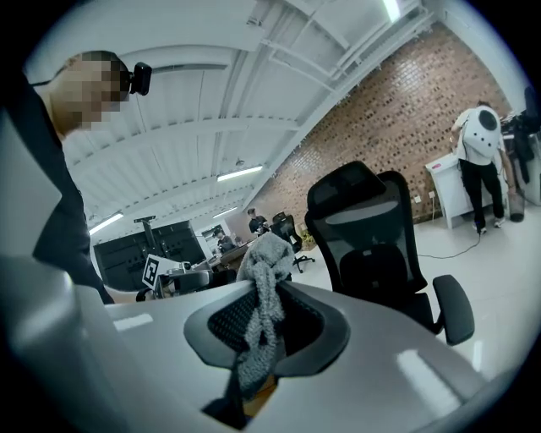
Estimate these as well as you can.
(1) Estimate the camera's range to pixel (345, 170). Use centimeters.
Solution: 47.6 cm
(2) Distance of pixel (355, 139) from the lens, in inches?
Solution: 69.6 in
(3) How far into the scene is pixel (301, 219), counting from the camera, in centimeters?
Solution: 351.4 cm
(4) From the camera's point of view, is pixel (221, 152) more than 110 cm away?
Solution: yep
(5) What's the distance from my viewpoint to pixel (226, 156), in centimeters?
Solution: 262.3 cm
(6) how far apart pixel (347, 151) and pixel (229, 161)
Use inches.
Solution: 101.4 in
